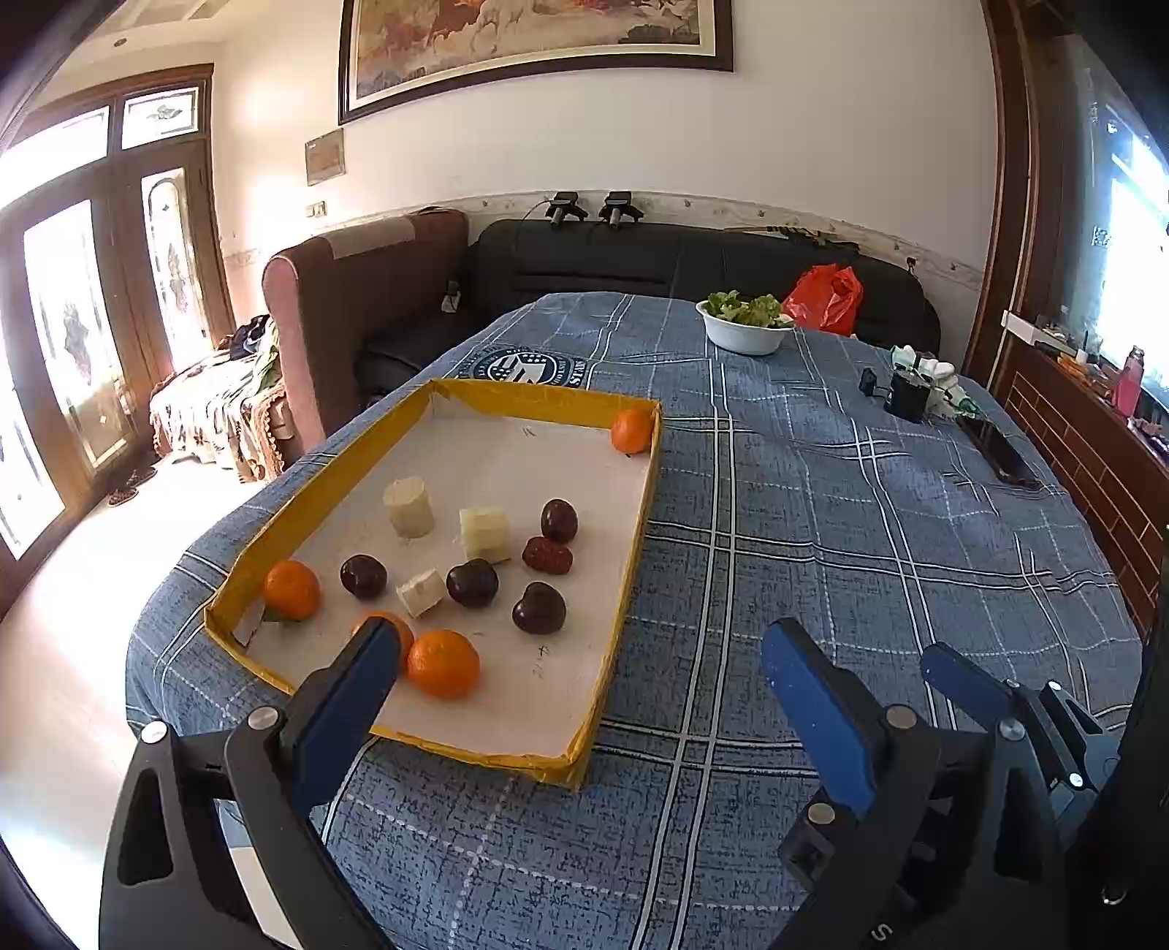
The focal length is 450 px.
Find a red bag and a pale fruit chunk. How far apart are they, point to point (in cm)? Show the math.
Red bag: pixel (825, 298), depth ≈ 101.1 cm
Pale fruit chunk: pixel (408, 503), depth ≈ 28.4 cm
Difference in the image plane ≈ 94.2 cm
Depth difference = 101.1 - 28.4 = 72.7 cm
Total distance = √(difference in the image plane² + depth difference²) = √(94.2² + 72.7²) = 119.0 cm
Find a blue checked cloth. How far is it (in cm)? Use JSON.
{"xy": [850, 519], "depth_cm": 32.4}
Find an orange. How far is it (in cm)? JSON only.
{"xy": [444, 661], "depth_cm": 19.6}
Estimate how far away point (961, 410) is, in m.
0.489
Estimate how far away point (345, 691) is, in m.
0.077
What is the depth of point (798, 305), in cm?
109.0
